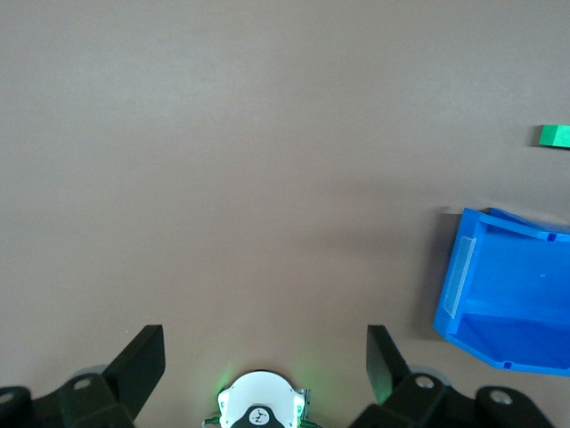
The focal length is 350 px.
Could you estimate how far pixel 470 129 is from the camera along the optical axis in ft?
1.994

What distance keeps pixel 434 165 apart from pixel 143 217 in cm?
54.8

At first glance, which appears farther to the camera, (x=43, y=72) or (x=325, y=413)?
(x=325, y=413)

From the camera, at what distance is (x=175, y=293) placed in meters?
0.691

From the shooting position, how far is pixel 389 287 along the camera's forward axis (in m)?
0.680

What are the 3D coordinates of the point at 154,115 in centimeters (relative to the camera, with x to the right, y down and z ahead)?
(-23.7, -18.2, 61.1)

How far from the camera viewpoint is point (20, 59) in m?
0.593

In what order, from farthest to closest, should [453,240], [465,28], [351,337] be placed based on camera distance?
[351,337] → [453,240] → [465,28]

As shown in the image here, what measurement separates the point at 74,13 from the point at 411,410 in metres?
0.735

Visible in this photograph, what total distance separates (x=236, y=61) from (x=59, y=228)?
18.26 inches

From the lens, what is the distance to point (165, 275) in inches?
26.83

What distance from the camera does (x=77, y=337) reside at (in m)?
0.718

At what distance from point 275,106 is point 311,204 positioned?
186 millimetres

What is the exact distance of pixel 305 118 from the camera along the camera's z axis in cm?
60.7

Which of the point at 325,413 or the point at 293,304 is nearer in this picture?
the point at 293,304

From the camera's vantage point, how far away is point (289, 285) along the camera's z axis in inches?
26.86

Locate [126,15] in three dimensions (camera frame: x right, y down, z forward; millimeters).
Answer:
(-269, -338, 573)
